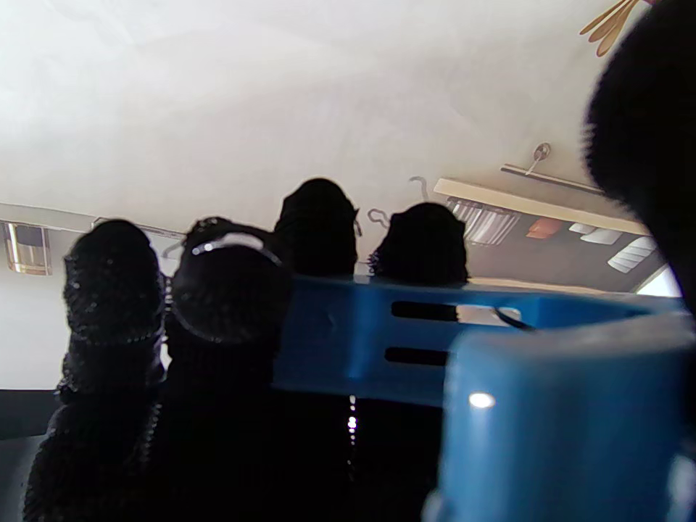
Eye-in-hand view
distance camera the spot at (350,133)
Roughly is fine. 62 cm
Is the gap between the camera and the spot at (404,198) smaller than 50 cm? No
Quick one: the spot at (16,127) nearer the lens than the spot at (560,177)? Yes
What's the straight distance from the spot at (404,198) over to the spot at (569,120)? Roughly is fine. 30 cm
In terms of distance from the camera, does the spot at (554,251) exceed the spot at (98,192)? Yes
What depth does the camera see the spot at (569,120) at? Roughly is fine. 73 cm
